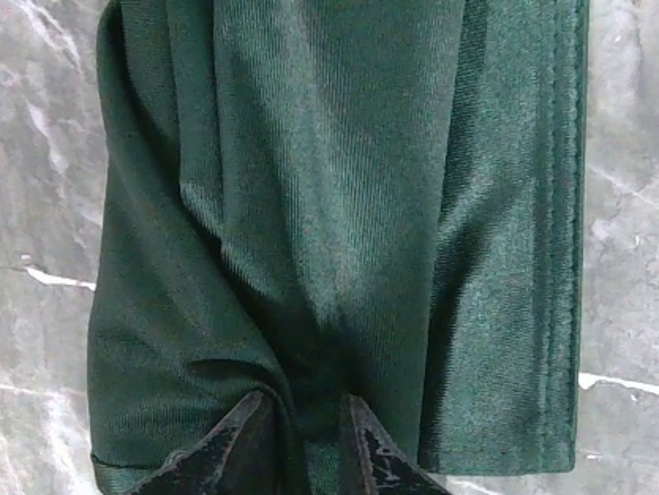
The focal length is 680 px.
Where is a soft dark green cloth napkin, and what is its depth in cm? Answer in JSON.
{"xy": [342, 81], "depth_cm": 13.6}
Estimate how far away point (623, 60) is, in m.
0.133
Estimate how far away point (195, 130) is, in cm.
15.1
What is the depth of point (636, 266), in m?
0.143
